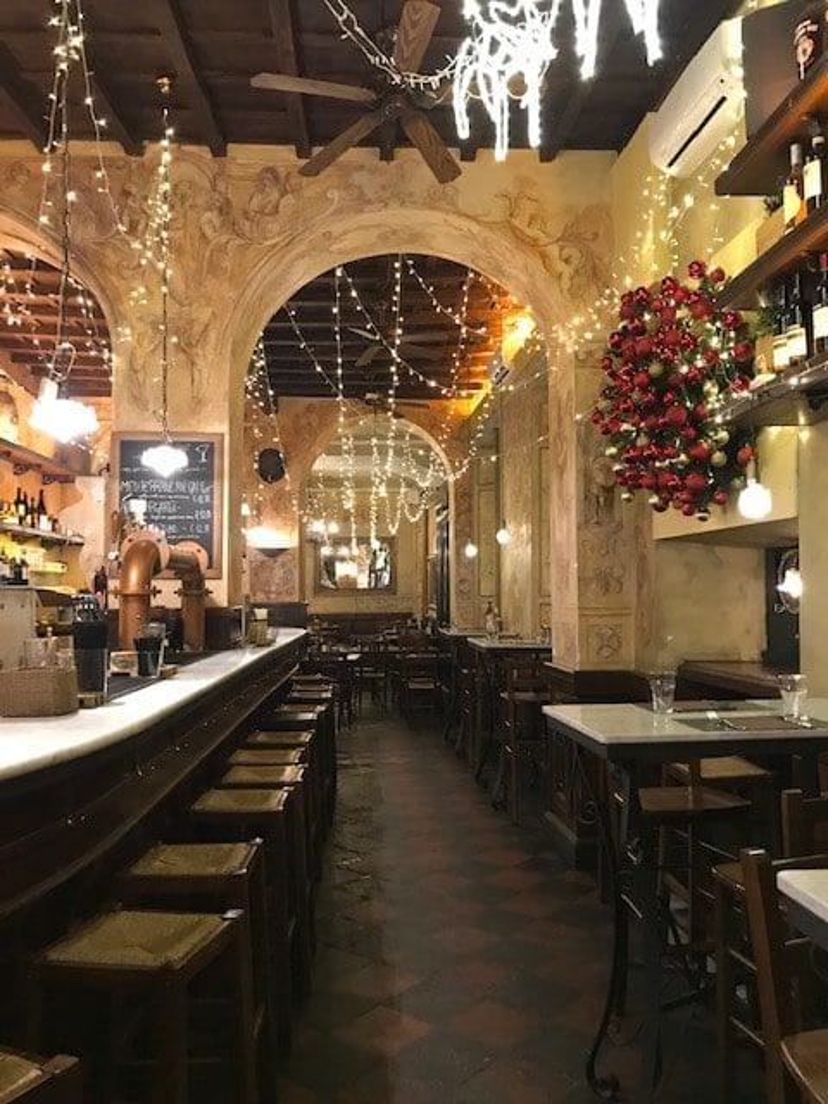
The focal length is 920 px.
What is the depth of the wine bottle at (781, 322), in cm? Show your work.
Edges: (779, 287), (781, 370)
True span ≈ 30.2 cm
Span in pixels = √((781 − 779)² + (370 − 287)²) = 83 px
Distance from the camera = focal length × true span ÷ span in pixels = 920 × 30.2 ÷ 83 = 334.7 cm
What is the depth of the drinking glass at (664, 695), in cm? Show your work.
Edges: (661, 672), (666, 714)
True span ≈ 14.7 cm
Span in pixels = √((666 − 661)² + (714 − 672)²) = 42 px
Distance from the camera = focal length × true span ÷ span in pixels = 920 × 14.7 ÷ 42 = 322.0 cm
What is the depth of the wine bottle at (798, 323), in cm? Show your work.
Edges: (798, 273), (798, 362)
True span ≈ 31.0 cm
Span in pixels = 362 − 273 = 89 px
Distance from the camera = focal length × true span ÷ span in pixels = 920 × 31.0 ÷ 89 = 320.4 cm
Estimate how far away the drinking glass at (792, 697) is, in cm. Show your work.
Edges: (791, 674), (796, 721)
True span ≈ 16.0 cm
Span in pixels = √((796 − 791)² + (721 − 674)²) = 47 px
Distance from the camera = focal length × true span ÷ span in pixels = 920 × 16.0 ÷ 47 = 313.2 cm
